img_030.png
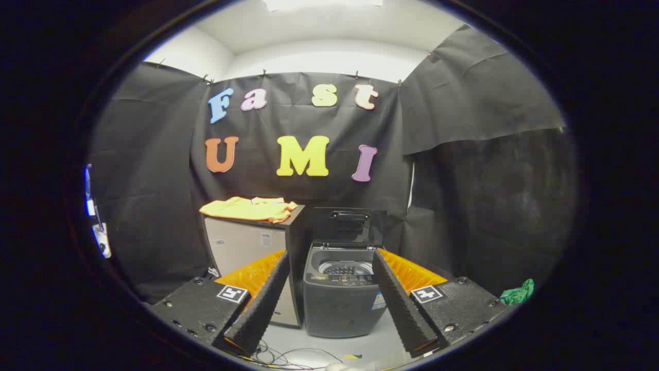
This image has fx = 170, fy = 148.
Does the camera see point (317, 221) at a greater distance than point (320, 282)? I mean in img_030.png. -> Yes.
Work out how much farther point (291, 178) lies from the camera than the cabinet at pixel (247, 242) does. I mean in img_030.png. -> ~58.3 centimetres.
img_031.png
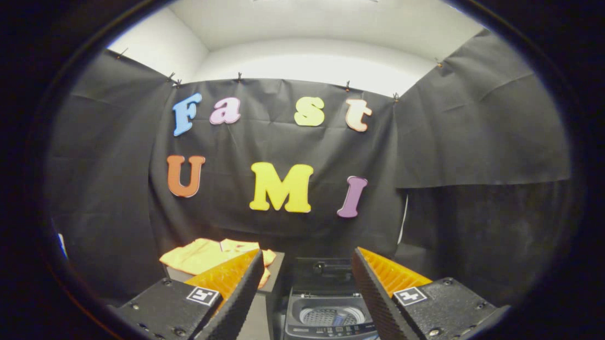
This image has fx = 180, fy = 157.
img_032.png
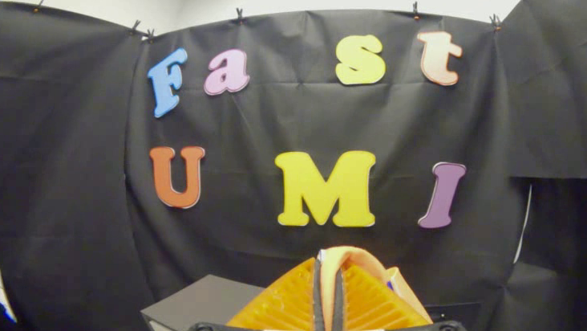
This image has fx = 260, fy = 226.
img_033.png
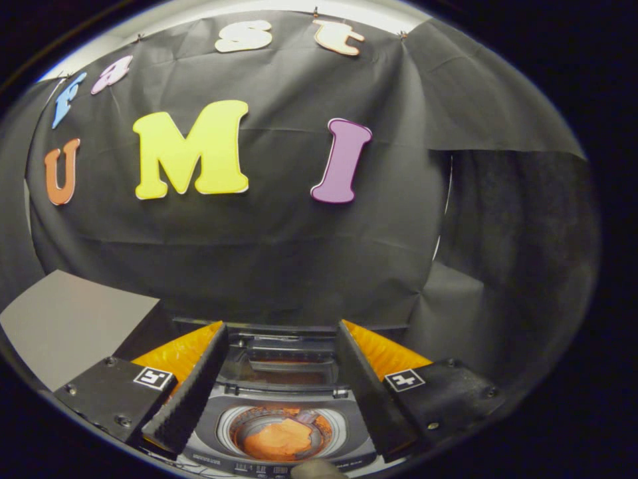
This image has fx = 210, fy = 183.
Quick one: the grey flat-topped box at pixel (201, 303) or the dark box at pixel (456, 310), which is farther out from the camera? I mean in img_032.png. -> The dark box.
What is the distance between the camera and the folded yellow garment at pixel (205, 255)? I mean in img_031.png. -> ~48.0 centimetres.
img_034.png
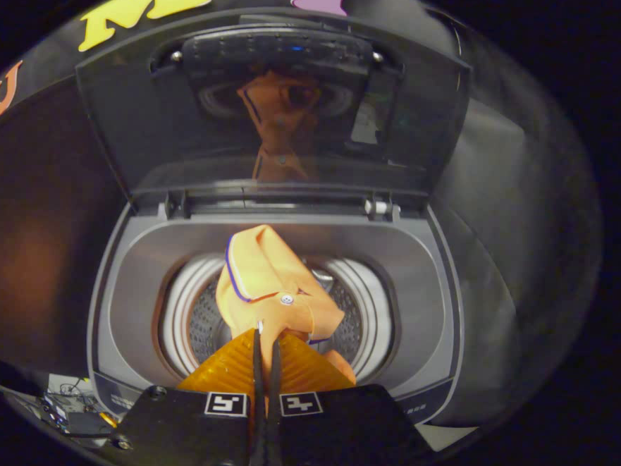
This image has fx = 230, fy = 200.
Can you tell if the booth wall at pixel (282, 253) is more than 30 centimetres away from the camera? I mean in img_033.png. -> Yes.
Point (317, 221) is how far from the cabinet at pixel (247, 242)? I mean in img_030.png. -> ~35.2 centimetres.
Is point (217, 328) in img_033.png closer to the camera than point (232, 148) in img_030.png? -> Yes.
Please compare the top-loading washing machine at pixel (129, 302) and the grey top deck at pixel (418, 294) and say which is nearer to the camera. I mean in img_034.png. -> The top-loading washing machine.
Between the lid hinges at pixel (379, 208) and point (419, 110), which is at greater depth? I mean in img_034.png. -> The lid hinges at pixel (379, 208).
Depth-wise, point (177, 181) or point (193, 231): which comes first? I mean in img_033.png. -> Point (177, 181).
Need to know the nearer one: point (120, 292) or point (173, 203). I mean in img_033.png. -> Point (120, 292).
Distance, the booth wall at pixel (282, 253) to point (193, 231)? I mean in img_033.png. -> ~29.0 centimetres.
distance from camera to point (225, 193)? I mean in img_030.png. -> ~108.5 centimetres.
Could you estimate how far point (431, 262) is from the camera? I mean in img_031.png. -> ~60.9 centimetres.
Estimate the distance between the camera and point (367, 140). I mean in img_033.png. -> ~57.0 centimetres.
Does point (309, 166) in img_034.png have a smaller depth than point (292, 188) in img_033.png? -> Yes.
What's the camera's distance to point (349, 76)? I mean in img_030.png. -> ~103.4 centimetres.
